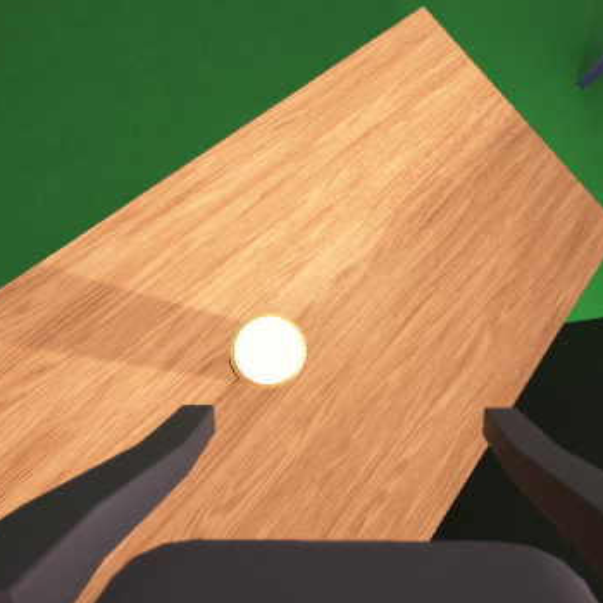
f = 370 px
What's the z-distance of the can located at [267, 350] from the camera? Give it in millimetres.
I'd estimate 326 mm.
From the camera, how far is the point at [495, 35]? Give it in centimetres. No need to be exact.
It's about 149 cm away.
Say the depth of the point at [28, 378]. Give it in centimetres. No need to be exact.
It's about 40 cm away.
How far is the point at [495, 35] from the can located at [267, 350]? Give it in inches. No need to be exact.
It comes to 76 in.
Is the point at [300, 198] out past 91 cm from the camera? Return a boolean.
False
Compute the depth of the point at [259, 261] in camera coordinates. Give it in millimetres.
The point at [259, 261] sits about 465 mm away.
